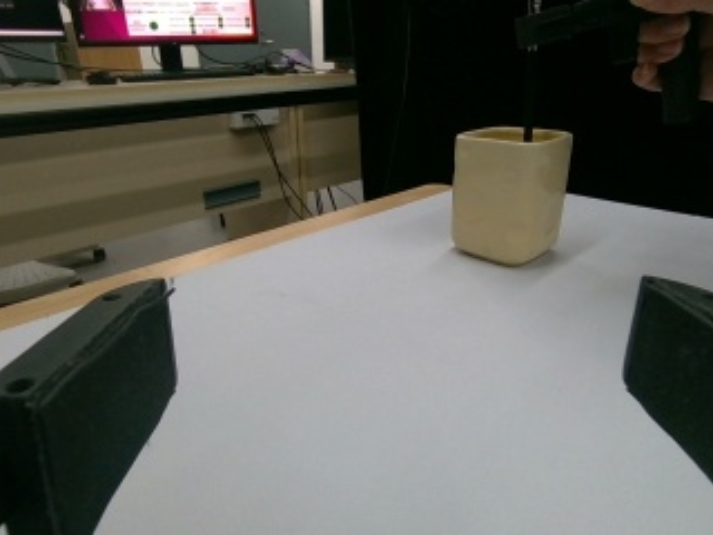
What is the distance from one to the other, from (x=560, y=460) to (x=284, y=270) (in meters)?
0.282

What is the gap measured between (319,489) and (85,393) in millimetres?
173

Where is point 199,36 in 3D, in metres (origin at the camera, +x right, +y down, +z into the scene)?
(-0.549, -0.806, 1.668)

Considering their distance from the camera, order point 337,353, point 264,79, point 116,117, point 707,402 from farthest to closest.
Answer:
point 264,79
point 116,117
point 337,353
point 707,402

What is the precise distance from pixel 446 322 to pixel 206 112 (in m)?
0.967

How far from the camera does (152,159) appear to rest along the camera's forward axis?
4.575 ft

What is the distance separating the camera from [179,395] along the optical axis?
0.912 feet

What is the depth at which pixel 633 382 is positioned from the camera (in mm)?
93

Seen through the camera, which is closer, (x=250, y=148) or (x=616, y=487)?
(x=616, y=487)

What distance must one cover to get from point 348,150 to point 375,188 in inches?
12.08

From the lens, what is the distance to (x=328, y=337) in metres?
0.333

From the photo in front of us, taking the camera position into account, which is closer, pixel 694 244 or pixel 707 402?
pixel 707 402

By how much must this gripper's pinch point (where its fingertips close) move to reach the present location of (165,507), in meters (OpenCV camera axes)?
(-0.090, 0.097, 0.094)

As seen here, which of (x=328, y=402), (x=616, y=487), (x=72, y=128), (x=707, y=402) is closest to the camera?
(x=707, y=402)

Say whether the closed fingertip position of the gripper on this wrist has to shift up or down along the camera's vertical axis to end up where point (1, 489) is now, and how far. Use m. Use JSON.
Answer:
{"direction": "down", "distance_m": 0.019}

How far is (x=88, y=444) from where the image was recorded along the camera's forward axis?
65 mm

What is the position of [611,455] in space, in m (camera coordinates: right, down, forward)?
(0.121, 0.089, 0.230)

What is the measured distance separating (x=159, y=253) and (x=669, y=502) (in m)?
2.149

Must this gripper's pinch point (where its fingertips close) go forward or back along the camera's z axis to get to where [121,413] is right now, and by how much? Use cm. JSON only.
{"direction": "back", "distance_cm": 4.0}

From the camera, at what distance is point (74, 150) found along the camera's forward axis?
49.26 inches

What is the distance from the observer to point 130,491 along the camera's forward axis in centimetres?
21.5

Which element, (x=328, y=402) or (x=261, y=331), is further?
(x=261, y=331)

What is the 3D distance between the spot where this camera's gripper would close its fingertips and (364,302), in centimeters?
26.7

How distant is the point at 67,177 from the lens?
49.71 inches

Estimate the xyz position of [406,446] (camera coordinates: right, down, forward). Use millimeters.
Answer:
(24, 88, 238)

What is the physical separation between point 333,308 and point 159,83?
52.56 inches

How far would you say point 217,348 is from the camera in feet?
1.062
